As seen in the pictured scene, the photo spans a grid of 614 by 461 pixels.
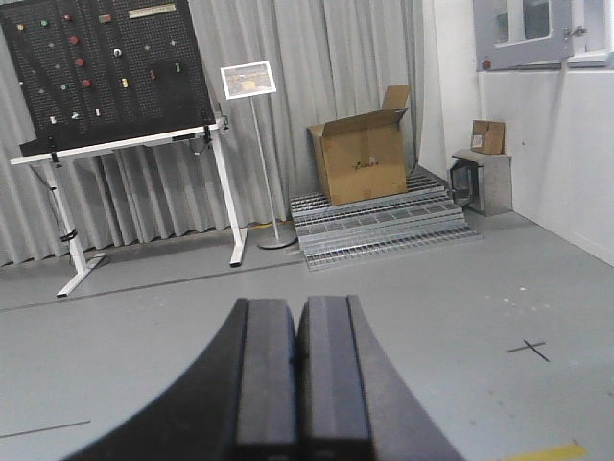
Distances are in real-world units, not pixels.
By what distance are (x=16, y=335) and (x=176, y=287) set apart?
0.80 m

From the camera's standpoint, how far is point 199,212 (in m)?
3.43

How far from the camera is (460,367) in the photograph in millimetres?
1608

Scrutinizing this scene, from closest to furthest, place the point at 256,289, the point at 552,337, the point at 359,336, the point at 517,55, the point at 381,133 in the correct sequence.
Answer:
the point at 359,336 → the point at 552,337 → the point at 517,55 → the point at 256,289 → the point at 381,133

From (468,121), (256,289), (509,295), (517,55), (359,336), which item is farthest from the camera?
(468,121)

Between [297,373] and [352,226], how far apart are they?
8.886 ft

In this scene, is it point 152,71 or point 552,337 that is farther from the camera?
point 152,71

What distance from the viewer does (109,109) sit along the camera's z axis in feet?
8.53

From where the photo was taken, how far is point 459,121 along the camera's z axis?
3.32 meters

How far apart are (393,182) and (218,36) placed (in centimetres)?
150.7

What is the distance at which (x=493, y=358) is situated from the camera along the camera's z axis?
5.333 feet

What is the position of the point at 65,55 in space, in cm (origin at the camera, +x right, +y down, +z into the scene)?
(-122.3, -81.8, 252.7)

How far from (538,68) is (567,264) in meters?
0.98

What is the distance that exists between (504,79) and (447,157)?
2.439 feet

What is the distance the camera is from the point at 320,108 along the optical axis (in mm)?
3411

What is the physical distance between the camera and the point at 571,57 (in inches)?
83.72

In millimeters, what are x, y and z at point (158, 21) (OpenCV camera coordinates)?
(-723, -986, 2498)

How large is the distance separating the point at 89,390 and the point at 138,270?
123.7 centimetres

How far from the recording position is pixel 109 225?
3.43m

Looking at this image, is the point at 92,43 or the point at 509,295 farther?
the point at 92,43

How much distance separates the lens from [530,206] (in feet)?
9.05

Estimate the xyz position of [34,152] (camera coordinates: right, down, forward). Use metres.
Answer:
(-1.457, -0.321, 2.650)

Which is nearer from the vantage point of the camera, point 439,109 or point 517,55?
point 517,55
